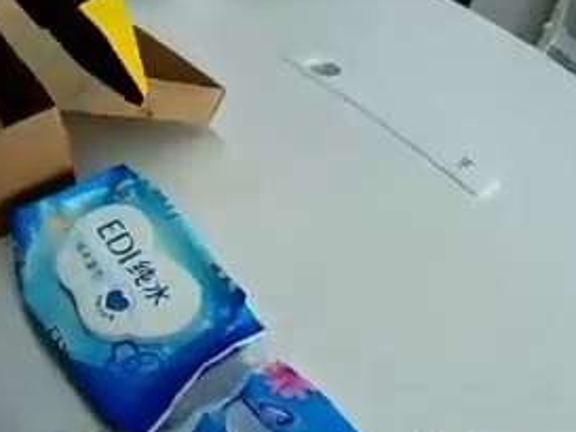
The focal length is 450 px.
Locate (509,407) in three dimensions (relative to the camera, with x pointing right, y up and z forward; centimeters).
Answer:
(16.4, -13.6, 27.5)

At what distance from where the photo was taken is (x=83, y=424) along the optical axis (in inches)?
8.93

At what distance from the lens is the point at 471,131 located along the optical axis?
0.510 meters

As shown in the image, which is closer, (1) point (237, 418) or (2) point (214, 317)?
(1) point (237, 418)

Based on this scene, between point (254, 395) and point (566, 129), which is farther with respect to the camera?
point (566, 129)

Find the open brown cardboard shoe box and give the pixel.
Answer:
(17, 104)

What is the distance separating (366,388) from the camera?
274 mm

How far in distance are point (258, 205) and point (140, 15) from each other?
0.433 metres

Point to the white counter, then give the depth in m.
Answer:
(513, 241), 0.391 m

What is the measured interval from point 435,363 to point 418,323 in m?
0.034

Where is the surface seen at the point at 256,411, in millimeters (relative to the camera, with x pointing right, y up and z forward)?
(-15, -95, 200)

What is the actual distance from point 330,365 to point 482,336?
12.8 cm

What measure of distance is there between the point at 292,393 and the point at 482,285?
0.208 meters

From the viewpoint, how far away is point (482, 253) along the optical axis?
1.221 feet

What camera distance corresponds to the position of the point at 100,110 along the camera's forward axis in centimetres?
30.8

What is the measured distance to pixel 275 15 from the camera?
65.2 centimetres

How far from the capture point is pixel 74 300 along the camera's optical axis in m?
0.246

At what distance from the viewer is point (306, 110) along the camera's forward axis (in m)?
0.476

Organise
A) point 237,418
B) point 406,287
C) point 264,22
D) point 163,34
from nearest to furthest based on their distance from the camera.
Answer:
1. point 237,418
2. point 406,287
3. point 163,34
4. point 264,22
